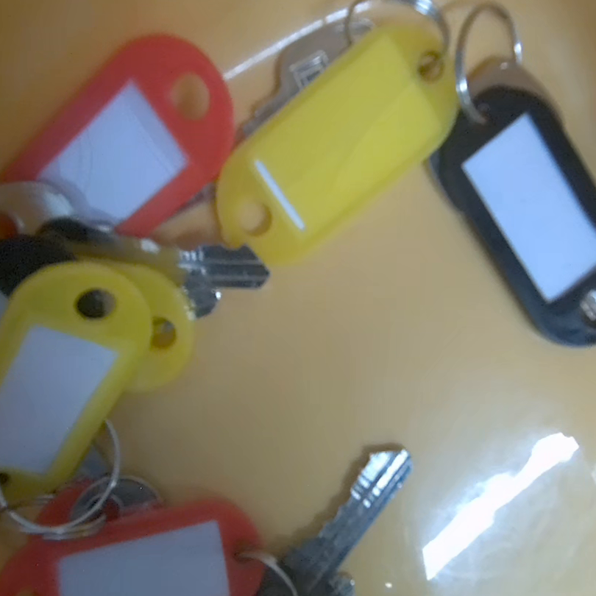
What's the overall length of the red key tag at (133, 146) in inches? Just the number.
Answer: 1.3
